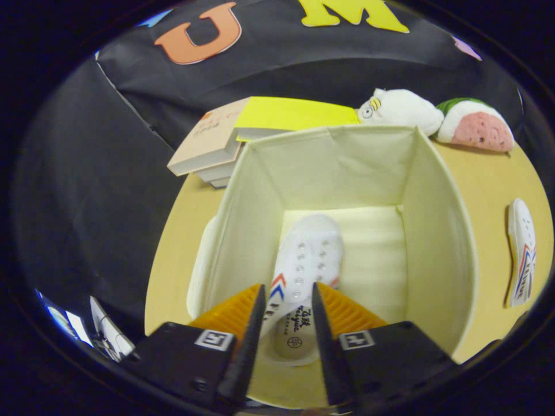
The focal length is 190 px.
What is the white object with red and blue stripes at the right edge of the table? A shoe
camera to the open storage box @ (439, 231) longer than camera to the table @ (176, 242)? Nope
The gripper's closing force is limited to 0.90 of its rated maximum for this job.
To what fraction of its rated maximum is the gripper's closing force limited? 0.90 of the rated maximum
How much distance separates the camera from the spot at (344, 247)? 24.4 cm
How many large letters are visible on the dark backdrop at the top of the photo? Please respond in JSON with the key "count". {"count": 2}
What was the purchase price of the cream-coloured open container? The purchase price of the container cannot be determined from the photo.
